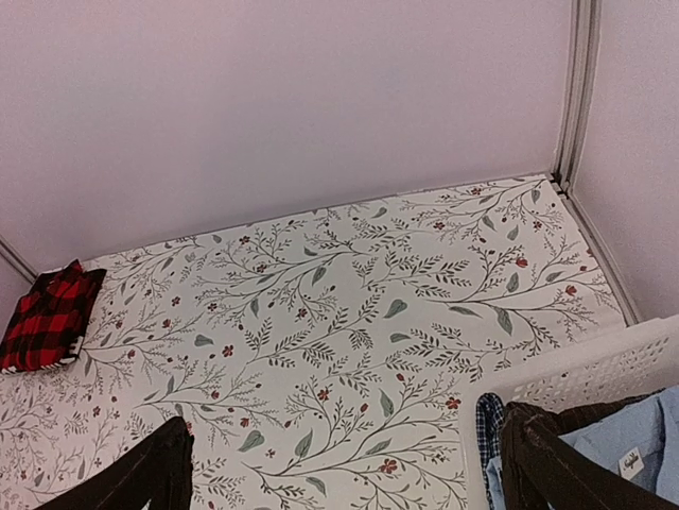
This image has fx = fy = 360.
Q1. Roughly how much farther back than pixel (642, 291) is pixel (580, 227)?
A1. 9.7cm

Q2. Let me know the depth of pixel (587, 361).
A2. 23.0cm

Q3. Depth reading at pixel (518, 186)?
A3. 50.6cm

